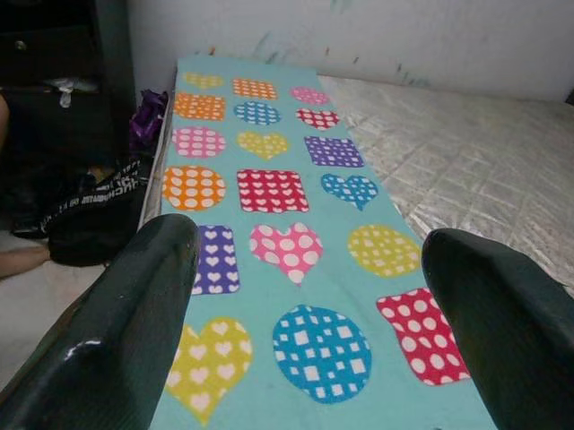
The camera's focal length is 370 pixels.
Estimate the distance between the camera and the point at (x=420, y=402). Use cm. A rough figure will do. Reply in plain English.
In this image, the depth of the point at (x=420, y=402) is roughly 42 centimeters.
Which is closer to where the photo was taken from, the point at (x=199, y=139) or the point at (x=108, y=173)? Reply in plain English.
Between the point at (x=199, y=139) and the point at (x=108, y=173), the lens is nearest to the point at (x=199, y=139).
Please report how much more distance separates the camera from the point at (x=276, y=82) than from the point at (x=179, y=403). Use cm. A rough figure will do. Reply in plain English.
The range offset of the point at (x=276, y=82) beyond the point at (x=179, y=403) is 76 centimeters.
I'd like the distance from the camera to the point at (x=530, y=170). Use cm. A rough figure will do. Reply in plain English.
The distance from the camera to the point at (x=530, y=170) is 100 centimeters.
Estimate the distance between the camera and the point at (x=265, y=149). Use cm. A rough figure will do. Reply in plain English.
The point at (x=265, y=149) is at a depth of 82 centimeters.
